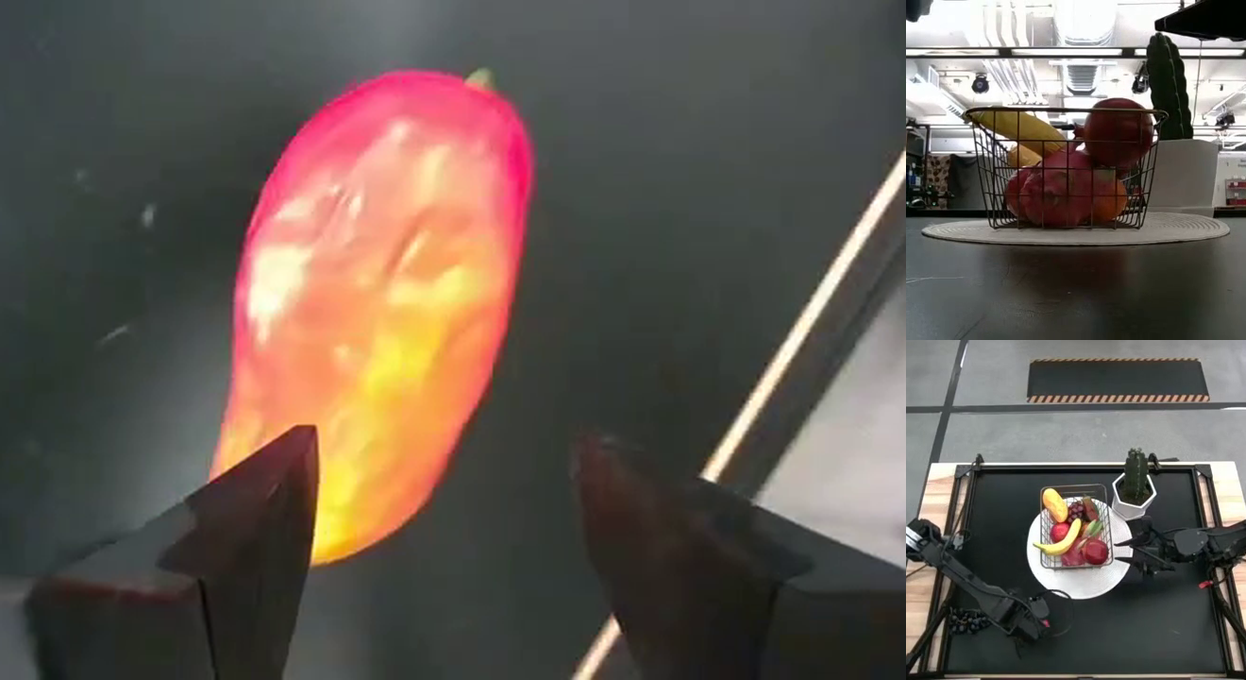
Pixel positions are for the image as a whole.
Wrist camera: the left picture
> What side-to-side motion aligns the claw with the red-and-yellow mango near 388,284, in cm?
left 1.1
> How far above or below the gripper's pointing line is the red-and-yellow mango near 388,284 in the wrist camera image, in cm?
up 3.2
